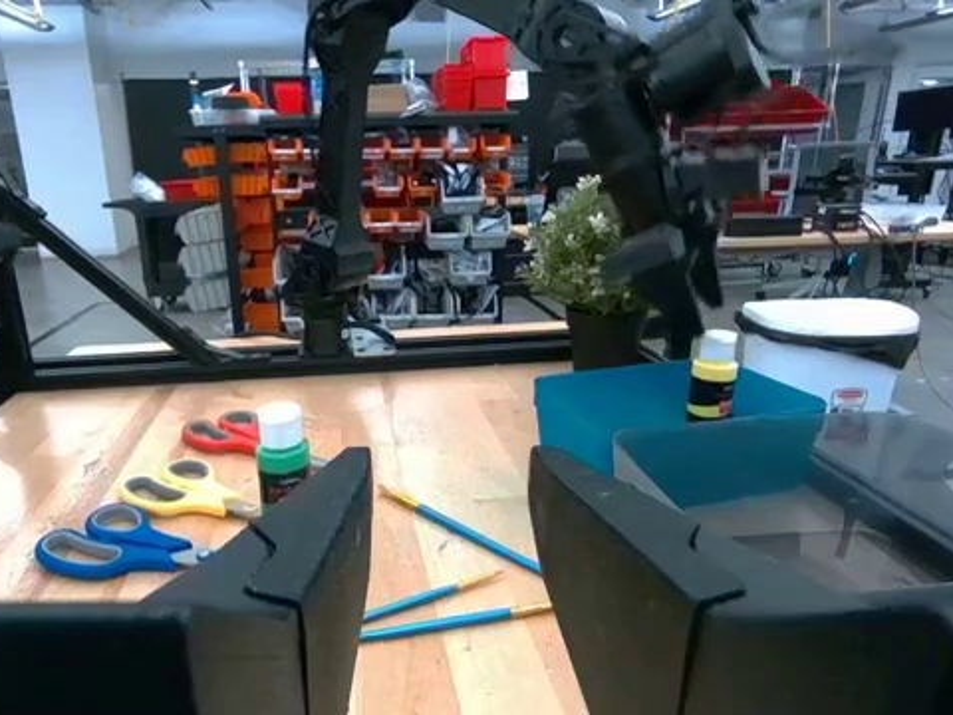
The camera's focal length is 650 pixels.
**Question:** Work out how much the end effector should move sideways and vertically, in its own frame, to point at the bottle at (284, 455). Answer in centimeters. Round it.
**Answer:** Move 7 centimeters left and 13 centimeters down.

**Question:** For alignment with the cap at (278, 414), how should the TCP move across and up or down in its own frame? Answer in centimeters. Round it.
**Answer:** The gripper should go 8 centimeters left and 11 centimeters down.

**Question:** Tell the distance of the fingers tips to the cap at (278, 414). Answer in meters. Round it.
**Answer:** 0.29 meters.

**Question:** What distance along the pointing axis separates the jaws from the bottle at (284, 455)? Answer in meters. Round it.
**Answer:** About 0.25 meters.

